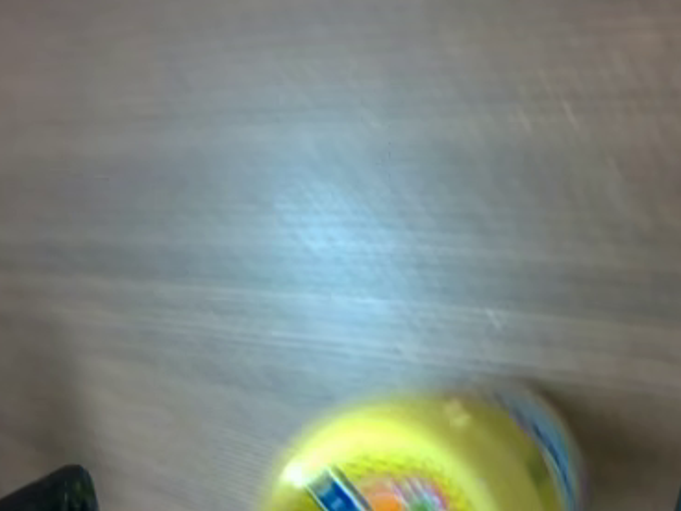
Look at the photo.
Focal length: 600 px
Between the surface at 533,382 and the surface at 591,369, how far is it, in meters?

0.018 meters

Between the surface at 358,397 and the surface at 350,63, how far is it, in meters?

0.126 meters

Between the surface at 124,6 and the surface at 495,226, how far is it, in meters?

0.213 meters

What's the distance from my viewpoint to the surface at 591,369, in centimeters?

18.0 centimeters

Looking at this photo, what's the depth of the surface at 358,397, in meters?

0.216 meters

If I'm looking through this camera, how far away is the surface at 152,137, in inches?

11.0 inches

